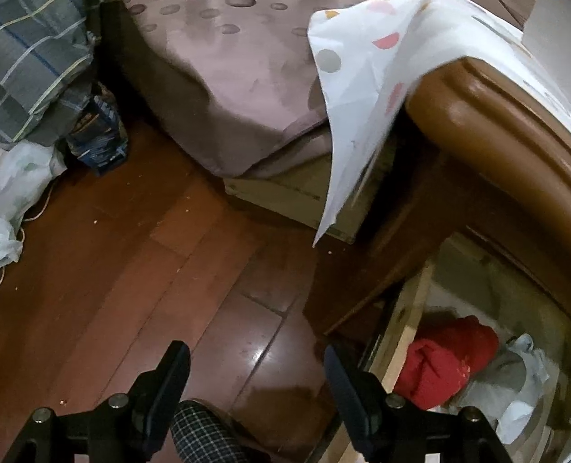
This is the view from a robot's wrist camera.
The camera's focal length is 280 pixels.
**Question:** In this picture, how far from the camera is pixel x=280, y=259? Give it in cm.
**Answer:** 58.2

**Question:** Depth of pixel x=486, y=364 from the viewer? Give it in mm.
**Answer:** 196

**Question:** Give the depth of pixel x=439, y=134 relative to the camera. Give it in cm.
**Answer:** 8.0

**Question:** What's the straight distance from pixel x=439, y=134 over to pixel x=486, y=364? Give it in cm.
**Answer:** 24.3

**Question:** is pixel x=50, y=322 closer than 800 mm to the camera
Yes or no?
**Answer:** Yes

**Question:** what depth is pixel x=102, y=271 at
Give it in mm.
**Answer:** 548

